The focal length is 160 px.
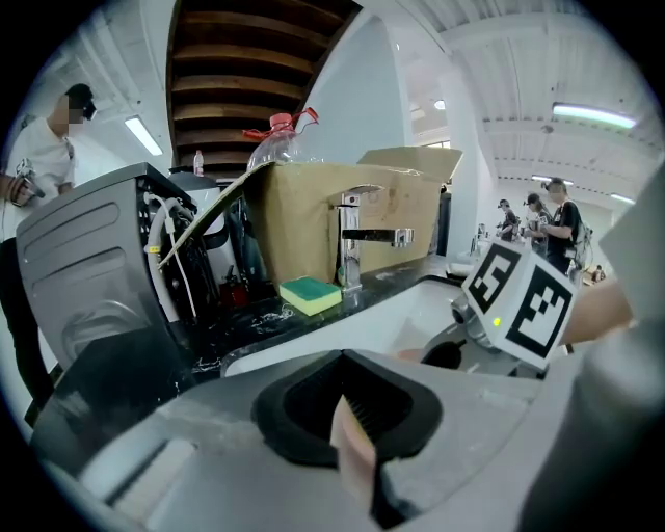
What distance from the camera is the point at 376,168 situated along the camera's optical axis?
28.8 cm

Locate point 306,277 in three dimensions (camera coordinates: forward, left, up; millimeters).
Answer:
(279, 55, -15)

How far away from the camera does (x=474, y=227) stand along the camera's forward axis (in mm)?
1039

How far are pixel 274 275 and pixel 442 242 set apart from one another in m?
1.498

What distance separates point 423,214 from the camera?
43.7 cm

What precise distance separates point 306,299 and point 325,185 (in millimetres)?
195

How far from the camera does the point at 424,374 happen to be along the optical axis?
0.062 m

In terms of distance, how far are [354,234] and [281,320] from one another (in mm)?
159

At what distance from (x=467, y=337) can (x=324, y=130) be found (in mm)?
1633

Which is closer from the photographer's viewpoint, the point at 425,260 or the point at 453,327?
the point at 453,327

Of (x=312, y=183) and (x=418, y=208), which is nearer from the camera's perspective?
(x=312, y=183)

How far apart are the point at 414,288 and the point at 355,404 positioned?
0.299 metres

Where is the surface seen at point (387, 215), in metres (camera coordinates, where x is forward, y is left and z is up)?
(0.355, -0.121, 0.130)

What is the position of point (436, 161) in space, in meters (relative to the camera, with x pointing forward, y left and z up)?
(0.499, -0.408, 0.441)

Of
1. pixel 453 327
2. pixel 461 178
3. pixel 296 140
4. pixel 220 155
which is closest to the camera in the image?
pixel 453 327

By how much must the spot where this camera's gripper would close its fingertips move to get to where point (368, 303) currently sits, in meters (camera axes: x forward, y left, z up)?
(0.137, -0.043, -0.002)

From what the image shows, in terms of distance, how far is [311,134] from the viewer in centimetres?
127.7

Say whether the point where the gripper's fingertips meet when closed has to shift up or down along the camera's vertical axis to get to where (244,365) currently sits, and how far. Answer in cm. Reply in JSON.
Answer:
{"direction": "down", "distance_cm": 6.0}

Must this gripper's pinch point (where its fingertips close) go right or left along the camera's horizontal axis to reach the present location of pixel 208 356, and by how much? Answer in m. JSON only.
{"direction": "left", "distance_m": 0.142}

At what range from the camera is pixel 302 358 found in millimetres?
89

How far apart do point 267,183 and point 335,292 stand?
225 millimetres

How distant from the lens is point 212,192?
798 mm

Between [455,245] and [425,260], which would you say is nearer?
[425,260]

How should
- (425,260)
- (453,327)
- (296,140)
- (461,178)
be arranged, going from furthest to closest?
(461,178) > (425,260) > (296,140) > (453,327)

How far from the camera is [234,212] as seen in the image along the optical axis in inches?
60.69

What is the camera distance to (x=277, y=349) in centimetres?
17.7

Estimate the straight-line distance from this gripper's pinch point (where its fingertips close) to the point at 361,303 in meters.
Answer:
0.135
